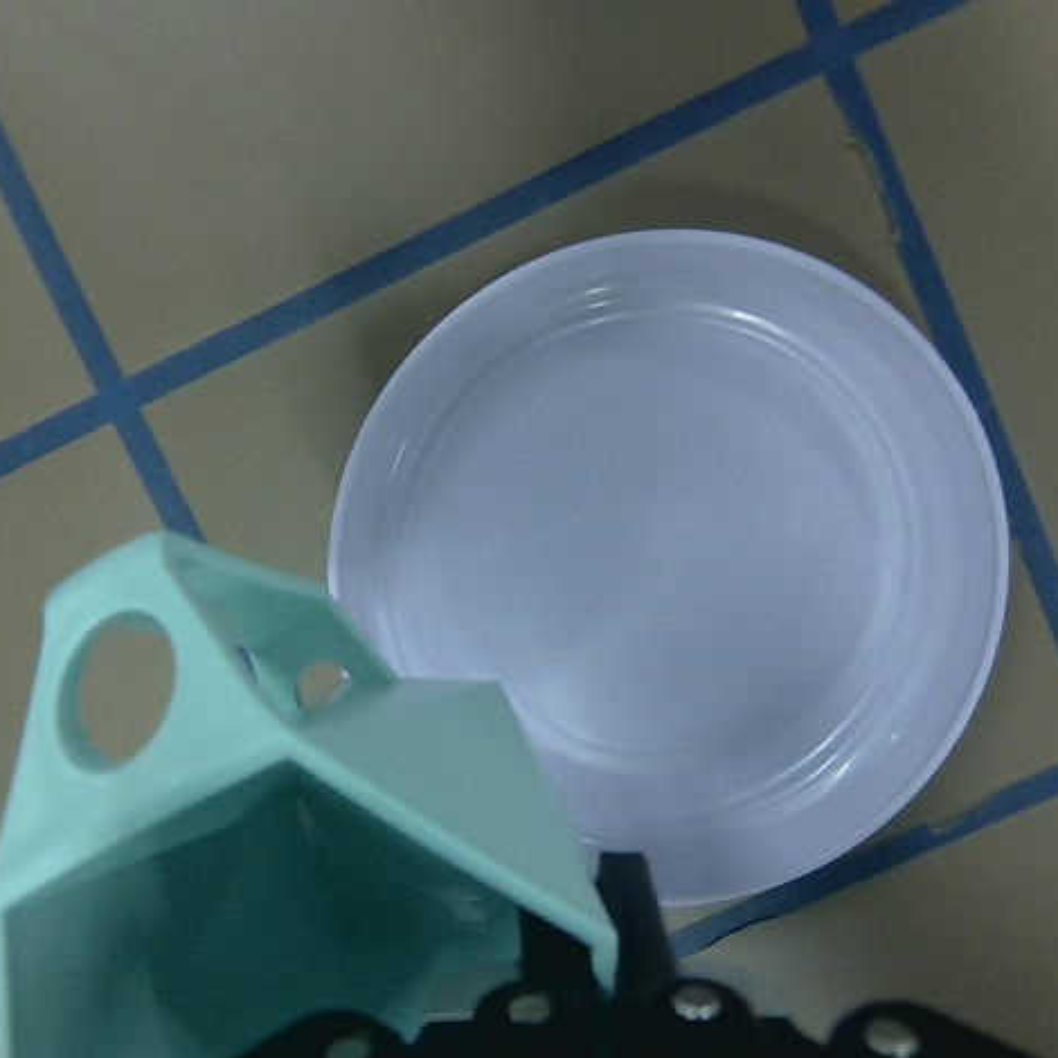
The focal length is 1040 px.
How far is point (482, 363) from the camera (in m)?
0.313
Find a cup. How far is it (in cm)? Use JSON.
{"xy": [282, 865], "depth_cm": 22.0}
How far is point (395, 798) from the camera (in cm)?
14.3
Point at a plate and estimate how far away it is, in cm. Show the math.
Pixel: (721, 611)
Opposite edges: (452, 313), (944, 759)
Apparent span = √((944 − 452)² + (759 − 313)²) = 664 px
True span ≈ 19.7 cm
Depth = focal length × true span / apparent span = 1040 × 19.7 / 664 = 30.9 cm
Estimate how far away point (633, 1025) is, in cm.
11.3
